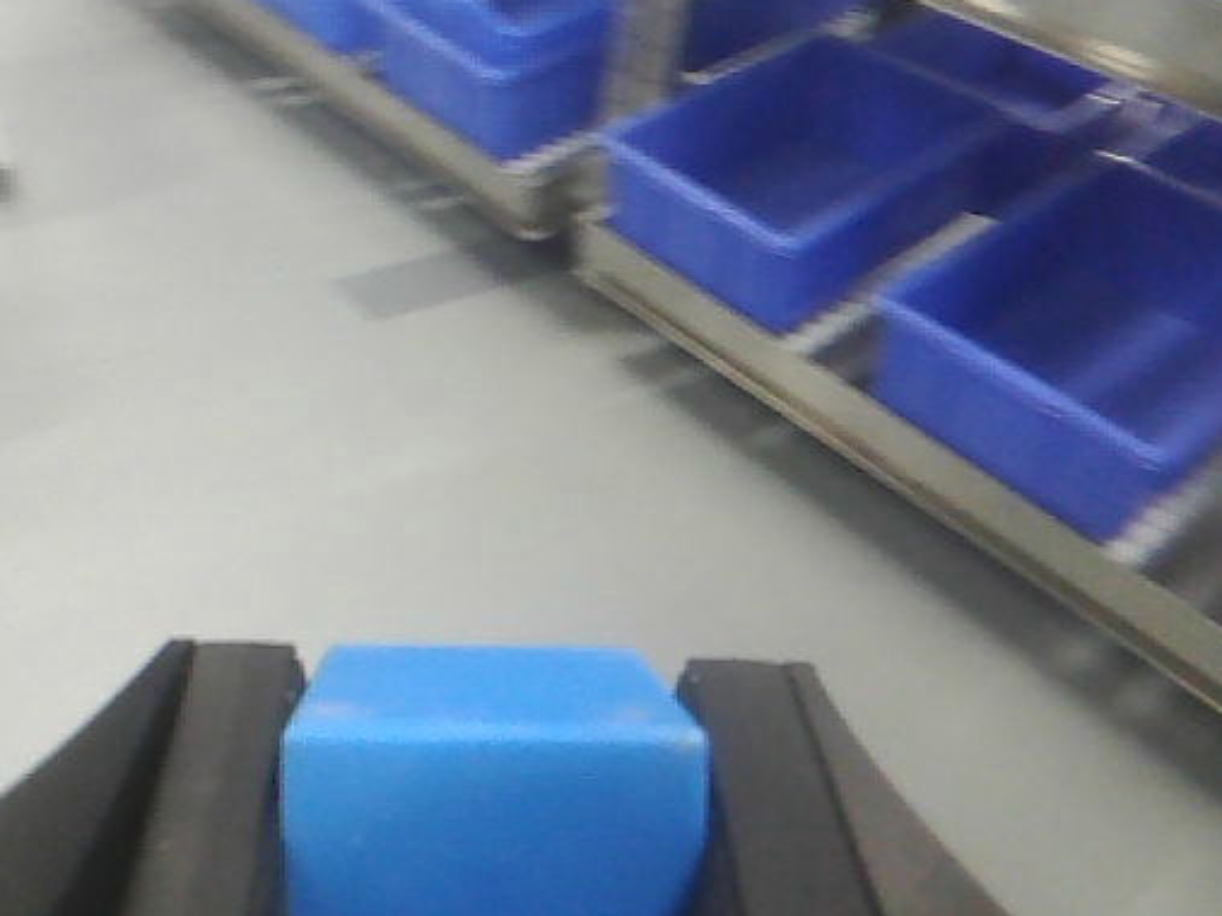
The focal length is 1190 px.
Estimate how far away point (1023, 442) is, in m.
1.16
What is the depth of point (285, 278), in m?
1.94
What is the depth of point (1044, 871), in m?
1.23
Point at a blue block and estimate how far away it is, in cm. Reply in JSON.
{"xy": [495, 808], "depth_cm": 9.8}
